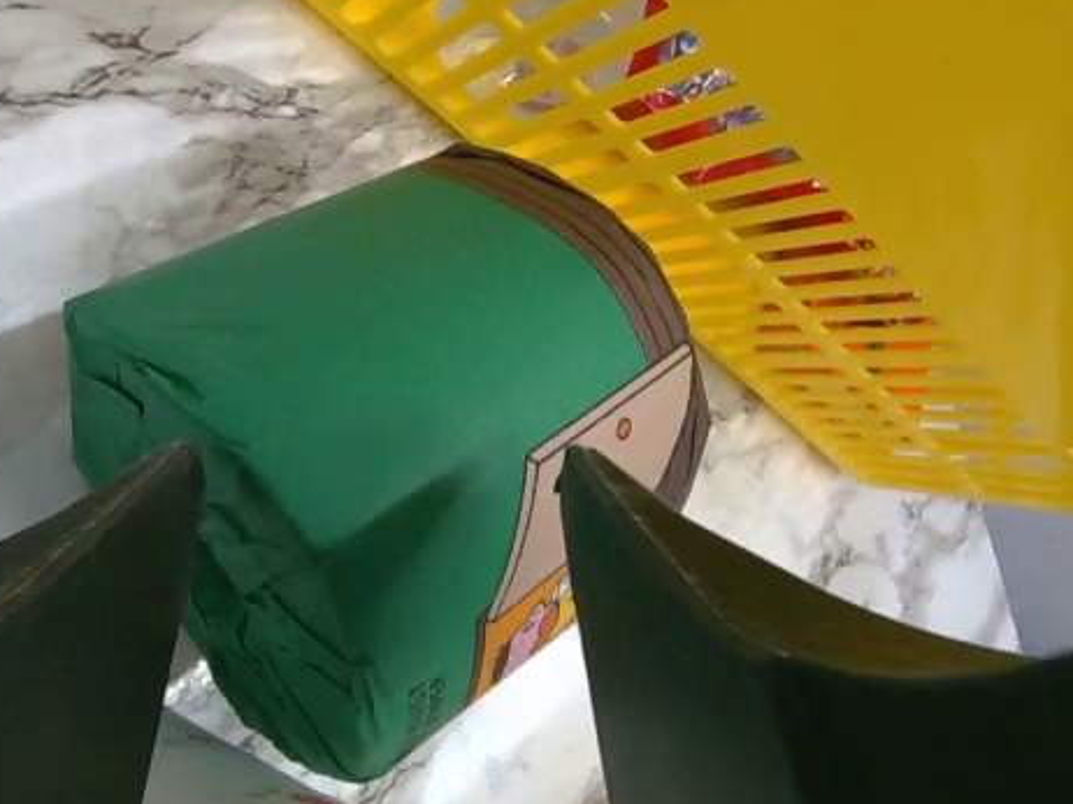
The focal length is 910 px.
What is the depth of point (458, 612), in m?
0.164
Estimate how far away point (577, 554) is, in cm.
13.7
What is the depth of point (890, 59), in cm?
20.6
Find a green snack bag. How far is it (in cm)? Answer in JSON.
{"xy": [382, 365], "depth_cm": 16.0}
